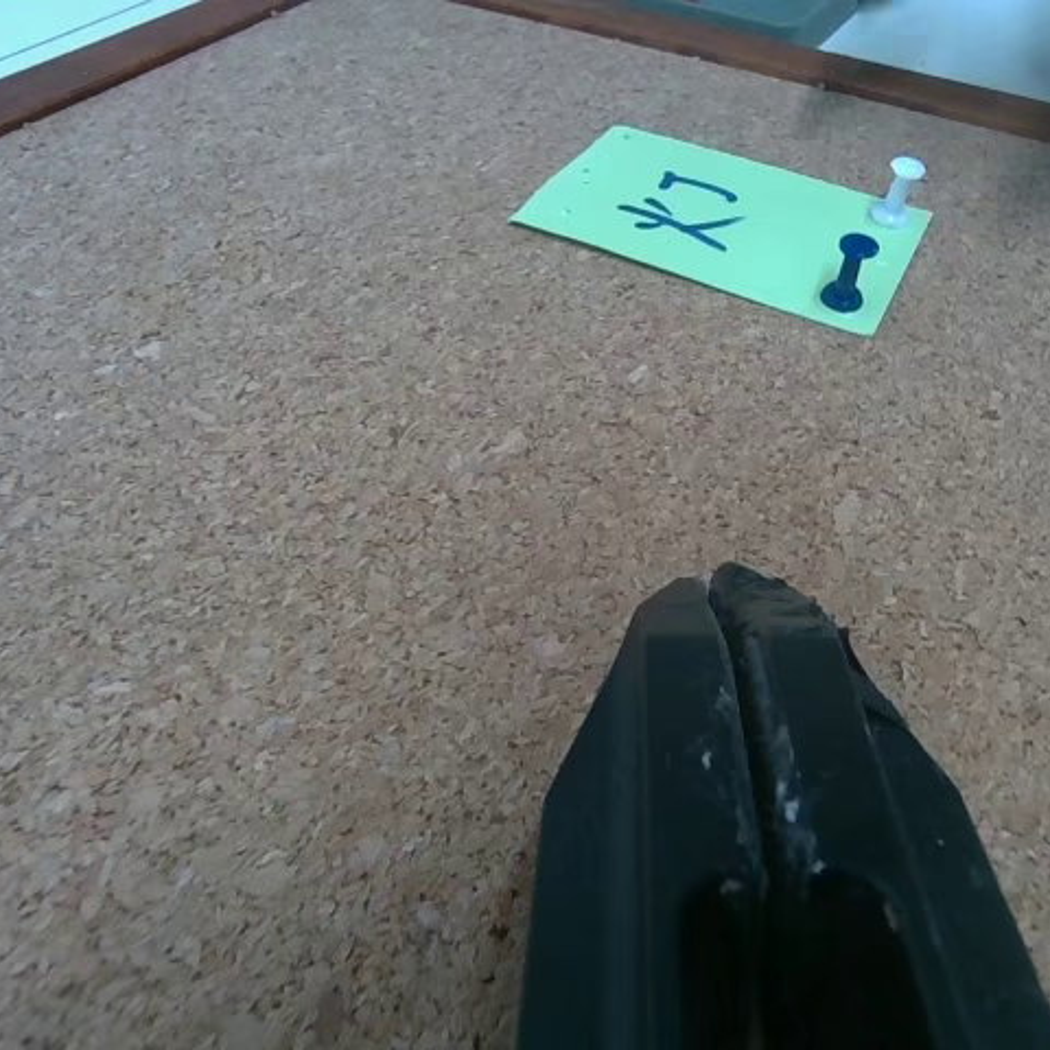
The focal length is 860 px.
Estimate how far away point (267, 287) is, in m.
0.145
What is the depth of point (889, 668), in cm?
10.4
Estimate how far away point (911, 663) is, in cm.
10.4
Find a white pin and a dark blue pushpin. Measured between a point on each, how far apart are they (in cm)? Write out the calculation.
White pin: pixel (897, 193), depth ≈ 16.9 cm
Dark blue pushpin: pixel (847, 272), depth ≈ 14.9 cm
Difference across the image ≈ 2.6 cm
Depth difference = 16.9 - 14.9 = 2.0 cm
Total distance = √(difference across the image² + depth difference²) = √(2.6² + 2.0²) = 3.3 cm
